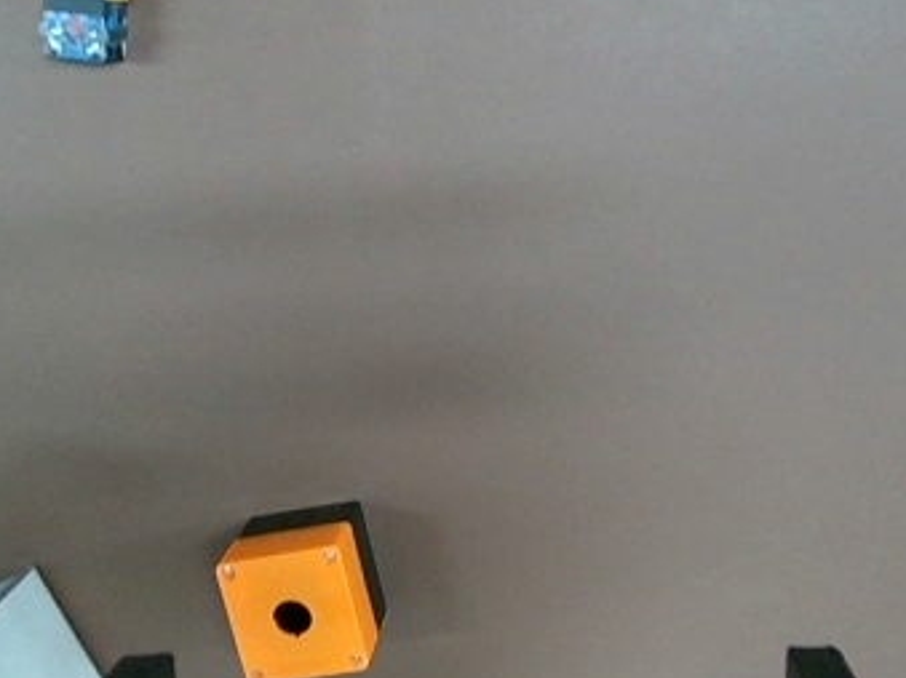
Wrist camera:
**How far away from the viewer does the orange box sit, in centimetres?**
57.7

**Planning a pinch grasp on the orange box: how wide is it, in centimetres?**
8.8

